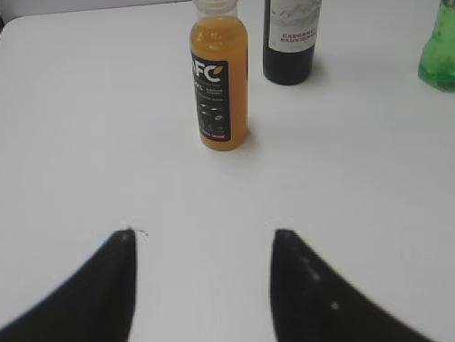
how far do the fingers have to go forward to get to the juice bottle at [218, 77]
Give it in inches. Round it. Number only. 12
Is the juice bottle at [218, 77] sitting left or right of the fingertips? right
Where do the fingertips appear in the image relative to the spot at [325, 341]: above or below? above
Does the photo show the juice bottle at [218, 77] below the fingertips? no
